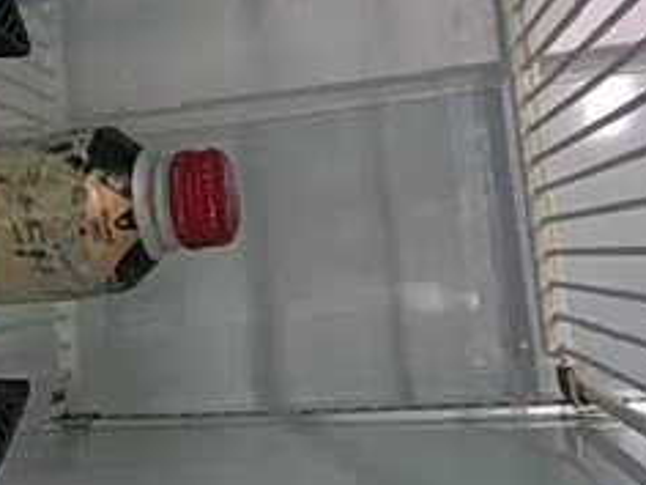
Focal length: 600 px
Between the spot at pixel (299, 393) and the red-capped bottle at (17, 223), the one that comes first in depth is the red-capped bottle at (17, 223).
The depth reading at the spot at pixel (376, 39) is 0.351 m.
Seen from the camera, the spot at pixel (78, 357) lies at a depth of 0.354 m.
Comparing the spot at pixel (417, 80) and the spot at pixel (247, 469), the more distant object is the spot at pixel (417, 80).
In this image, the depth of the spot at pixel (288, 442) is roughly 0.294 m.
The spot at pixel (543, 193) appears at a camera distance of 0.330 m.
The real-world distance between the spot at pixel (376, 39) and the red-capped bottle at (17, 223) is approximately 0.236 m.
